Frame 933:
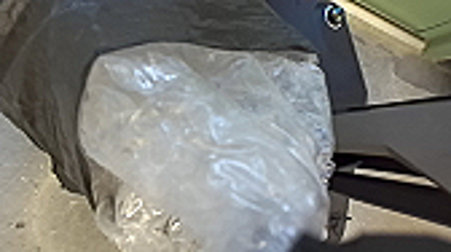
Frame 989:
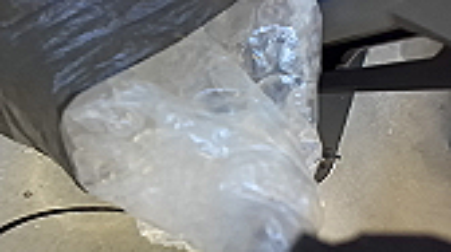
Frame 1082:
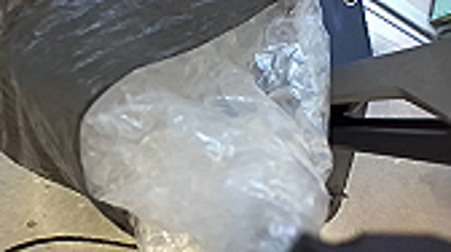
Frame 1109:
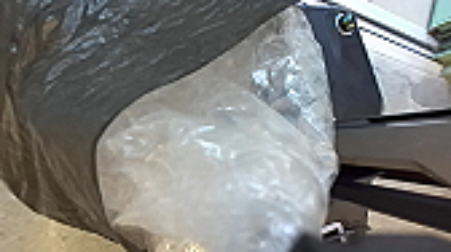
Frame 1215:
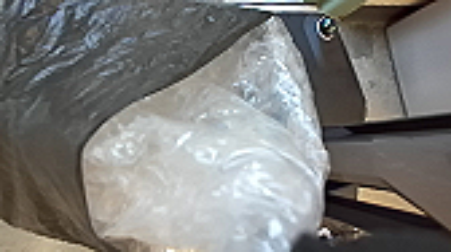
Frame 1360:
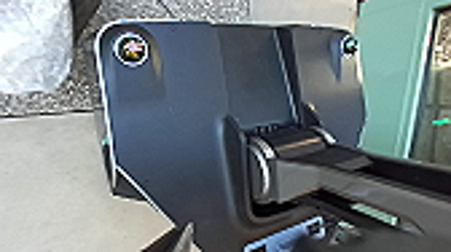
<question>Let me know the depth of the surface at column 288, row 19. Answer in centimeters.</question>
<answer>89.0 cm</answer>
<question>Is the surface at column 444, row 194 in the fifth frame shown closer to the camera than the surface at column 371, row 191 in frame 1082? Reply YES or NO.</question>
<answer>YES</answer>
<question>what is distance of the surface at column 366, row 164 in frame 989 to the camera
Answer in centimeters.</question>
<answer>103.6 cm</answer>
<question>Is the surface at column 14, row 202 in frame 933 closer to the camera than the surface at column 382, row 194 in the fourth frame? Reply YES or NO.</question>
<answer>NO</answer>
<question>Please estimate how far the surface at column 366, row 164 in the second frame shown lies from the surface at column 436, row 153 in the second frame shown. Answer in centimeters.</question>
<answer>47.8 cm</answer>
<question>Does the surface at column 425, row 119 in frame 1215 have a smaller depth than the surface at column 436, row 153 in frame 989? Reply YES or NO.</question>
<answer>YES</answer>
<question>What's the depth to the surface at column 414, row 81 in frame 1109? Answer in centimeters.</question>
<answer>109.0 cm</answer>
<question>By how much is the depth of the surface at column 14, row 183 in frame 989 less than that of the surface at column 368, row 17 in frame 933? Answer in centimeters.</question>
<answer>43.8 cm</answer>
